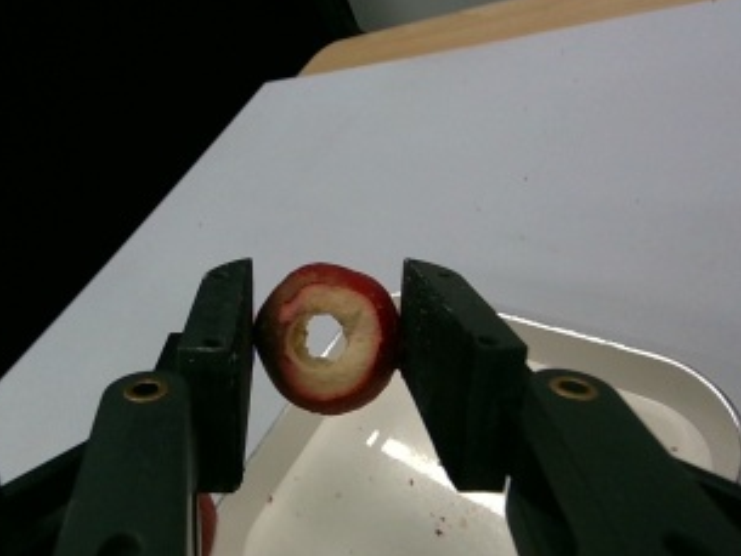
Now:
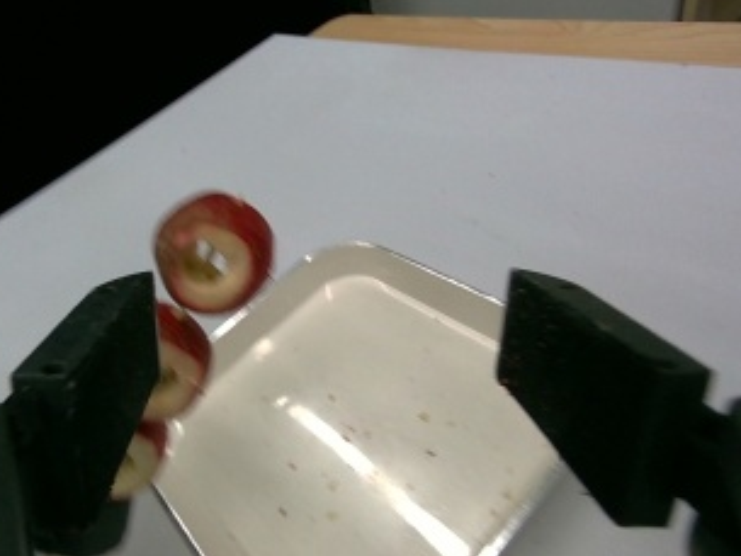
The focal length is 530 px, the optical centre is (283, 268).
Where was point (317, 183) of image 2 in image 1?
[340, 229]
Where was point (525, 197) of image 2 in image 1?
[571, 195]
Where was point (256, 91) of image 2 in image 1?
[259, 145]
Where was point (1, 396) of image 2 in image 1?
hidden
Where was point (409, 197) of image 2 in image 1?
[441, 224]
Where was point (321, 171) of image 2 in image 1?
[342, 215]
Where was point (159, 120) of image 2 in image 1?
[172, 198]
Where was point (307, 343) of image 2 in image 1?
[370, 417]
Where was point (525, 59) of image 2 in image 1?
[528, 41]
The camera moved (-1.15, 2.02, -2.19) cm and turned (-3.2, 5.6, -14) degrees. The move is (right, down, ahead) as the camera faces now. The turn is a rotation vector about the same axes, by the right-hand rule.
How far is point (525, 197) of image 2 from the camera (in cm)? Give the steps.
Same point in image 1: (571, 195)
Lens distortion: small
Corrected for the turn = (571, 195) rotated by (3.2, -5.6, 14) degrees = (521, 232)
Parallax in y = 232 - 197 = 35 px
Pixels from centre = 232 - 268 = -36 px
Depth = (focal length * move down - pixels from centre * move ahead) / parallax = (530 * 2.02 - (-36) * (-2.19)) / 35 = (1070.6 - 78.84) / 35 = 991.76 / 35 = 28.3 cm
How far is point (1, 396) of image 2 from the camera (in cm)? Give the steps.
Same point in image 1: hidden, so can't triangulate
Depth by eye ~ 30.8 cm
